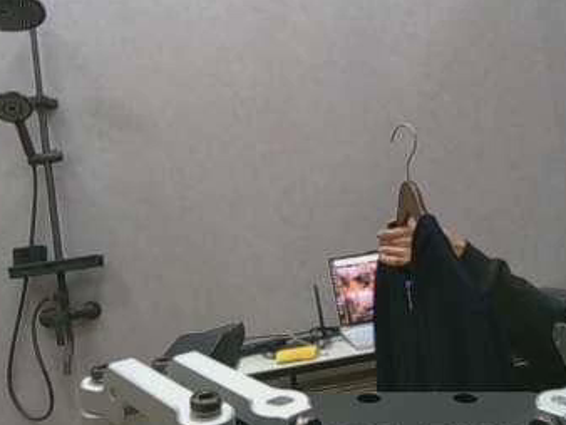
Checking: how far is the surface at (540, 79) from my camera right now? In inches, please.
About 93.9 in.

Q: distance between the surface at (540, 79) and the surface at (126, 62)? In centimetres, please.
Best guess: 152.9 cm.

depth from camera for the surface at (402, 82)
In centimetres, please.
Approximately 238.6 cm.

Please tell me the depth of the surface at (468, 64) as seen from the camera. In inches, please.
Around 94.0 in.

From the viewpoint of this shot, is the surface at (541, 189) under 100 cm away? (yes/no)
No.

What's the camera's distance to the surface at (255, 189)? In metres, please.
About 2.372 m.

